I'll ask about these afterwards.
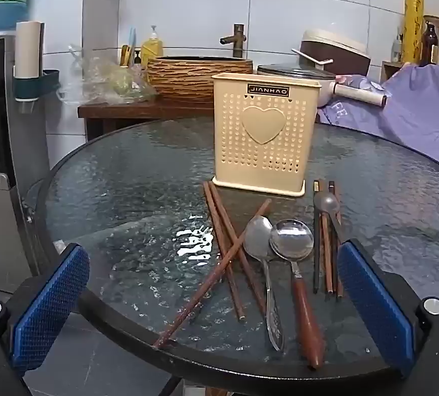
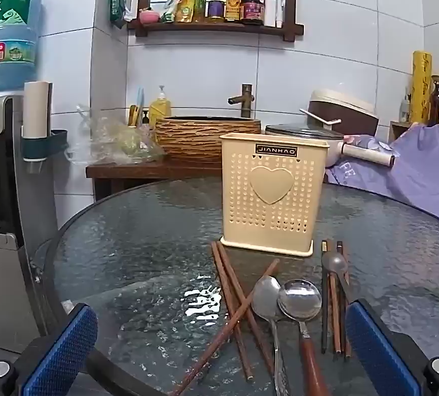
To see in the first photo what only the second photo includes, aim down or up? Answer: Up
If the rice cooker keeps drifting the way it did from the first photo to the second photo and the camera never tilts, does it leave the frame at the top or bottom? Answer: Bottom
